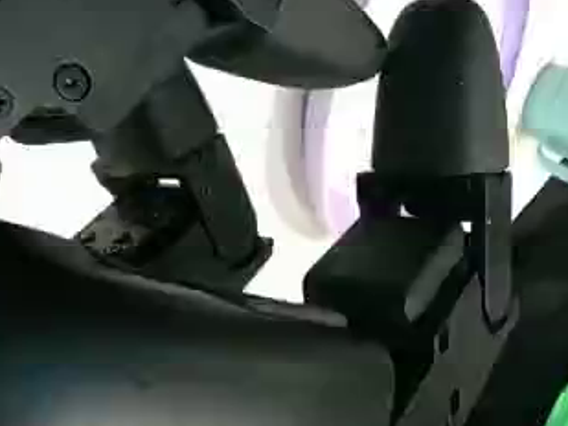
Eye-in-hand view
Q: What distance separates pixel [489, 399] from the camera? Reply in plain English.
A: I'd say 87.9 centimeters.
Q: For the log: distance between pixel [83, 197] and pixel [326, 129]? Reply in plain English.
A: The distance is about 9.7 centimeters.
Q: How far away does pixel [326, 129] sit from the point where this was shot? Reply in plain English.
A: Around 29.2 centimeters.
